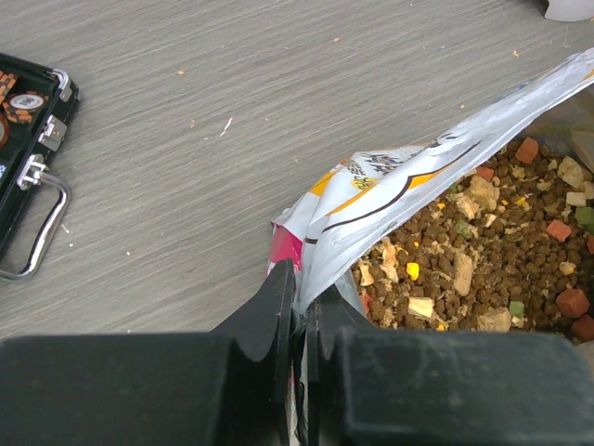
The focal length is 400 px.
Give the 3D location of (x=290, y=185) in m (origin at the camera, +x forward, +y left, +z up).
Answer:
(0.405, 0.006, 0.038)

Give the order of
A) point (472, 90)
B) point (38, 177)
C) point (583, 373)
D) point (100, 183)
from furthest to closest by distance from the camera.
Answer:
point (472, 90) → point (100, 183) → point (38, 177) → point (583, 373)

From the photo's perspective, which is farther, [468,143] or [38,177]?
[38,177]

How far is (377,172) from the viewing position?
0.13 m

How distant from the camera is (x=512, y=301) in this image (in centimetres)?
33.7

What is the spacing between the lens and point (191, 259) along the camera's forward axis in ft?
1.27

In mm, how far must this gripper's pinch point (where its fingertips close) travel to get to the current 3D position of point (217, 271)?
249

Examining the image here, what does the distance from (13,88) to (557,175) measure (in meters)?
0.53

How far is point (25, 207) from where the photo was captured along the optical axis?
0.39m

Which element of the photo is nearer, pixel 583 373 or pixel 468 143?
pixel 583 373

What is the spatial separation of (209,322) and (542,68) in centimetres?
45.1

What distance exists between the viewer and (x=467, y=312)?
349 millimetres

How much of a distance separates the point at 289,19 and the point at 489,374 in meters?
0.48

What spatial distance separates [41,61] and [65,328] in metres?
0.28

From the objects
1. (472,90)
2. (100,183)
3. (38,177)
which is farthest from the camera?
(472,90)

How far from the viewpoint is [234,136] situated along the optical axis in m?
0.42

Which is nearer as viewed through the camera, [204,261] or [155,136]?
[204,261]

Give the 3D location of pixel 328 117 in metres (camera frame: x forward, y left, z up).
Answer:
(0.423, -0.033, 0.111)

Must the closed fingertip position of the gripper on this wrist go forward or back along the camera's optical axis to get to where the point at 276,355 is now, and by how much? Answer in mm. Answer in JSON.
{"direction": "back", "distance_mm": 72}

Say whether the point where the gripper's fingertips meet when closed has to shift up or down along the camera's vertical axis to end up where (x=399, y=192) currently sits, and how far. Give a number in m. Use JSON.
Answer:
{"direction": "up", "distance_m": 0.027}

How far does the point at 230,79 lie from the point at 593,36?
419 millimetres

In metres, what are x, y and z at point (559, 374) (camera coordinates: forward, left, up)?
(0.032, -0.021, -0.012)

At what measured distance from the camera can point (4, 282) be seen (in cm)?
37.9

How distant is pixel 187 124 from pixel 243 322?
36.8 centimetres

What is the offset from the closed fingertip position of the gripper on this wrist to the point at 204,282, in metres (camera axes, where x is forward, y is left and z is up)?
(0.233, 0.088, -0.038)

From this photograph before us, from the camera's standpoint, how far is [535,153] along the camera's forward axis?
0.35 m

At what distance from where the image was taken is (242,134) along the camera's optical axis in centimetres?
41.7
